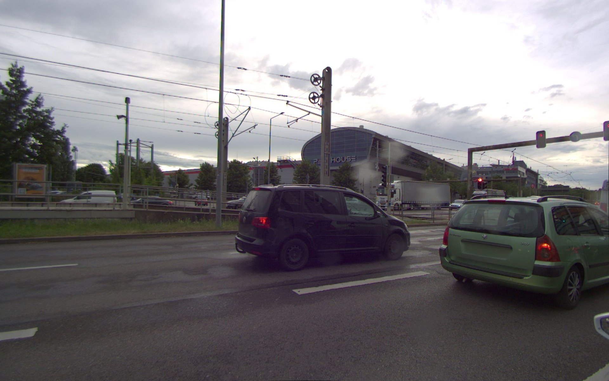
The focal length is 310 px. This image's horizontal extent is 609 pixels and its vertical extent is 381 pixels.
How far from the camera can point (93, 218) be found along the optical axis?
35.7 feet

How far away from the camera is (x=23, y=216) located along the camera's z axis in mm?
10102

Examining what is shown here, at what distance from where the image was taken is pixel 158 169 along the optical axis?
52061mm

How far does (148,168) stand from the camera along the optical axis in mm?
50867

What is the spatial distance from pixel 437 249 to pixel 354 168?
72573 mm

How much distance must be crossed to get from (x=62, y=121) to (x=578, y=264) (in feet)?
123

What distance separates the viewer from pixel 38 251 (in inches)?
275

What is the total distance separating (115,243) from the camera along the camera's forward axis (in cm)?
813

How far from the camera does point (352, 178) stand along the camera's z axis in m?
66.2

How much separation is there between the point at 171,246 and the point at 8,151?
30802mm

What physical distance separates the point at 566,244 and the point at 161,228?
33.9 feet

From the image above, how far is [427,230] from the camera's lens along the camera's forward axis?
13458 mm

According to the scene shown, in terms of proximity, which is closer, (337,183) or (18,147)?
(18,147)

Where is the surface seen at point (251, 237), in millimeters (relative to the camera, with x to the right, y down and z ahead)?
(-997, 763, 5588)

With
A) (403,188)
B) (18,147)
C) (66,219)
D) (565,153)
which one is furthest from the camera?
(403,188)

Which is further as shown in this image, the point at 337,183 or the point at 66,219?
the point at 337,183

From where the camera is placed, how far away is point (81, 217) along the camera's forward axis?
10.8 m

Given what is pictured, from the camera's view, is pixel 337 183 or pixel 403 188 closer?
pixel 403 188

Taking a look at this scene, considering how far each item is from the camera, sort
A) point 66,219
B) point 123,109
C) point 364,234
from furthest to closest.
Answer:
point 123,109 → point 66,219 → point 364,234

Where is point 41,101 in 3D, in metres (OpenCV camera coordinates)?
(-24.64, -8.12, 28.96)

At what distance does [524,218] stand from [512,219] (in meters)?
0.17

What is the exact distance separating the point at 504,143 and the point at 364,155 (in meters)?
49.9

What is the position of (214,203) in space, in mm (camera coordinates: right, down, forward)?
(-3449, 368, 11726)
